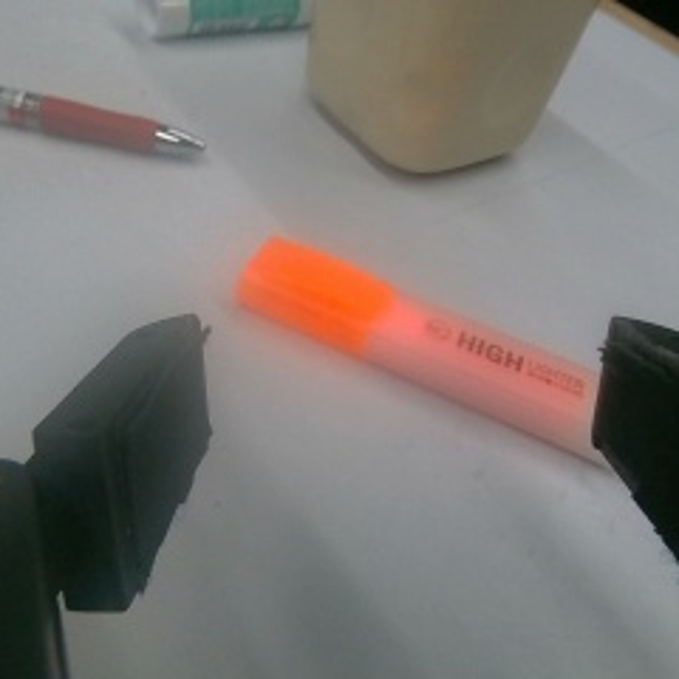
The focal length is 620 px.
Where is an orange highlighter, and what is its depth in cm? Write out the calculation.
Location: (420, 346)
Edges: (413, 381), (443, 314)
Span in the image = sqrt((443 - 413)^2 + (381 - 314)^2) = 73 px
Real span: about 2.0 cm
Depth = focal length * real span / span in the image = 620 * 2.0 / 73 = 17.0 cm
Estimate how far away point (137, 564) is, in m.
0.073
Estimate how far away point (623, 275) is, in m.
0.232
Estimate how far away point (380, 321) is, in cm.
16.9
